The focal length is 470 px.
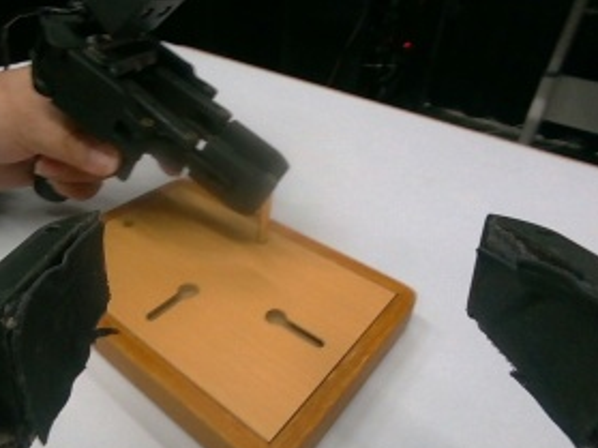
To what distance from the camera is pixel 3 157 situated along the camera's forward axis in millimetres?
250

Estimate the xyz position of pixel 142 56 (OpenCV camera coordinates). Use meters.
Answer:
(-0.083, -0.089, 0.238)

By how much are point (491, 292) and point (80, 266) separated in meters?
0.077

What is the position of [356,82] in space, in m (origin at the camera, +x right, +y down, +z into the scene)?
(0.223, -0.561, 1.879)

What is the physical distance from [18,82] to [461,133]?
39.3 cm

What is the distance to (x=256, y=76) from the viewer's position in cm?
58.2

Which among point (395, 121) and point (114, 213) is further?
point (395, 121)

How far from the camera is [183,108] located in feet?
0.840

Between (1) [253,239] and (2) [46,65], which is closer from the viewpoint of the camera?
(2) [46,65]

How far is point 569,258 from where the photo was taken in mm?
80

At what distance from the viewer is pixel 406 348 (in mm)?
238

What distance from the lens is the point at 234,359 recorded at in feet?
0.632

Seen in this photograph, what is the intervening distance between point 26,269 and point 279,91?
498mm

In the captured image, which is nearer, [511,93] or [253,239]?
[253,239]

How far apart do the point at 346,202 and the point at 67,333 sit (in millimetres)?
284

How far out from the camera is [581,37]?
1.557 meters

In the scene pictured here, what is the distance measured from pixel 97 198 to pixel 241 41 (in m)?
1.758

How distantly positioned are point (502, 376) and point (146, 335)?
165 millimetres

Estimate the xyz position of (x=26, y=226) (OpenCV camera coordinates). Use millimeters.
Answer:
(-177, 2, 283)

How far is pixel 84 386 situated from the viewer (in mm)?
195

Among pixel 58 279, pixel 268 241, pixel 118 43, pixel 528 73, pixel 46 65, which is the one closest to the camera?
pixel 58 279

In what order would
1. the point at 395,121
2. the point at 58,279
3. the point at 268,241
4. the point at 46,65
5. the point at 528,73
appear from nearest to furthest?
1. the point at 58,279
2. the point at 46,65
3. the point at 268,241
4. the point at 395,121
5. the point at 528,73

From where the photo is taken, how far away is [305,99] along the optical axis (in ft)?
1.716
